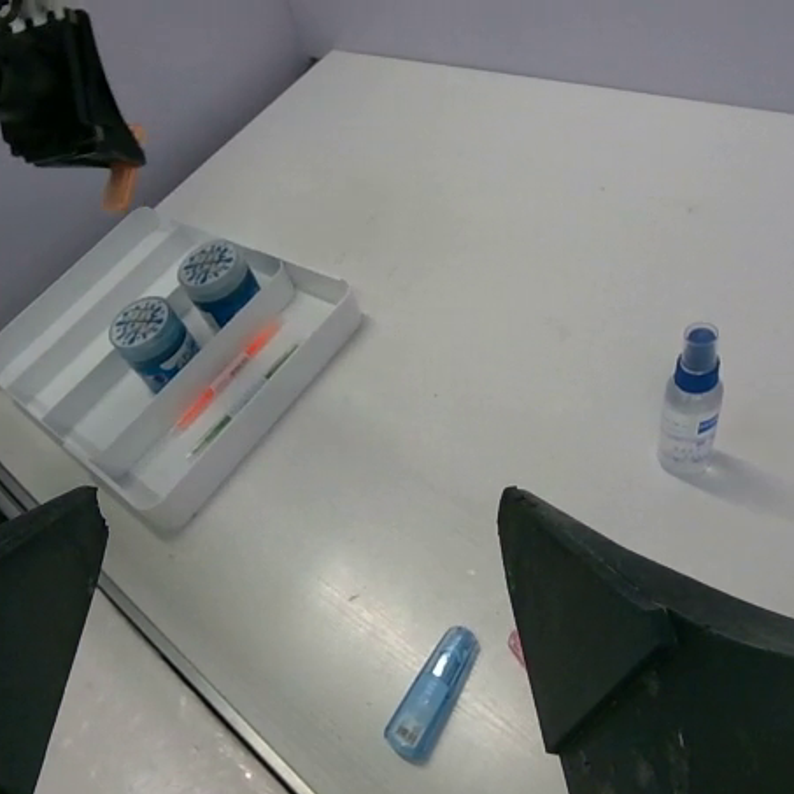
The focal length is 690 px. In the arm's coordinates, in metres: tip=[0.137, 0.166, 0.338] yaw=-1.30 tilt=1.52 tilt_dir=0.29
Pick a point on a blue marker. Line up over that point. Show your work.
Blue marker: pixel (432, 693)
Spot straight below the gripper: (504, 771)
Gap right in the image ≈ -0.035 m
Gap up in the image ≈ 0.044 m
Image right, in the arm's axes = (cos(yaw), sin(yaw)) = (cos(-1.30), sin(-1.30)) = (0.267, -0.964)
Image up, in the arm's axes = (-sin(yaw), cos(yaw)) = (0.964, 0.267)
Move = gap right · image right + gap up · image up = -0.035 · (0.267, -0.964) + 0.044 · (0.964, 0.267) = (0.033, 0.045) m
New position = tip + move = (0.137, 0.166) + (0.033, 0.045) = (0.170, 0.211) m
Distance to move = √(0.033² + 0.045²) = 0.056 m
Already lined up (within 0.02 m)? 0.056 ≥ 0.02, so no
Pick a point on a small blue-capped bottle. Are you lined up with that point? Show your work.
Small blue-capped bottle: pixel (691, 400)
Spot straight below the gripper: (504, 771)
Gap right in the image ≈ 0.145 m
Gap up in the image ≈ 0.174 m
Image right, in the arm's axes = (cos(yaw), sin(yaw)) = (cos(-1.30), sin(-1.30)) = (0.267, -0.964)
Image up, in the arm's axes = (-sin(yaw), cos(yaw)) = (0.964, 0.267)
Move = gap right · image right + gap up · image up = 0.145 · (0.267, -0.964) + 0.174 · (0.964, 0.267) = (0.206, -0.093) m
New position = tip + move = (0.137, 0.166) + (0.206, -0.093) = (0.343, 0.073) m
Distance to move = √(0.206² + (-0.093)²) = 0.226 m
Lined up (within 0.02 m)? 0.226 ≥ 0.02, so no
